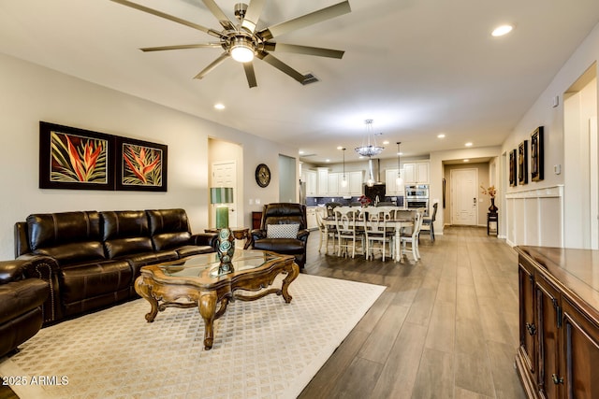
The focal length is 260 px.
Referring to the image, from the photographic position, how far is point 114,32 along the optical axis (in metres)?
2.33

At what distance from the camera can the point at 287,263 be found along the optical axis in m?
2.76

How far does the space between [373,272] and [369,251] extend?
111 centimetres

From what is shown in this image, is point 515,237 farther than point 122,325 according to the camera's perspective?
Yes

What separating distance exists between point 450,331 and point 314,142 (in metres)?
5.40

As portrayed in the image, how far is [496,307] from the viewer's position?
106 inches

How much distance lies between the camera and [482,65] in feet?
9.62

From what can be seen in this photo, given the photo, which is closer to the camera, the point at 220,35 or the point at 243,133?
the point at 220,35

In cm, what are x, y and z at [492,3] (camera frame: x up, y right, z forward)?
(151, 148, 197)

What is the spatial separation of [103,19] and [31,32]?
2.66 ft

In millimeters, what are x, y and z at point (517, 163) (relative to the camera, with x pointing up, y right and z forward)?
(752, 4484, 5289)

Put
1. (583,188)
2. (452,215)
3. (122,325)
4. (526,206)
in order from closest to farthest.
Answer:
(122,325) → (583,188) → (526,206) → (452,215)

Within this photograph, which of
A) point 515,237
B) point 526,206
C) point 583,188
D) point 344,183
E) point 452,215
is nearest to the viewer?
point 583,188

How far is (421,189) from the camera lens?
857 cm

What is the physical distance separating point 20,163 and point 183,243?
6.53 feet

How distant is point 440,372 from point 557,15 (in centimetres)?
297

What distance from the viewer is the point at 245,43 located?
6.40ft

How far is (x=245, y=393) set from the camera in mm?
1512

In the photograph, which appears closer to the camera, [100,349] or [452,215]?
[100,349]

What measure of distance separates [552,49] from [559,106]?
0.89 meters

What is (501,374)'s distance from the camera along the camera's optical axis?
1.68 meters

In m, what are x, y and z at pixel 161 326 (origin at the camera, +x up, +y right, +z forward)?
(-1.16, -1.25, 2.33)

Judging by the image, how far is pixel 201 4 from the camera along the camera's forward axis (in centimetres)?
200
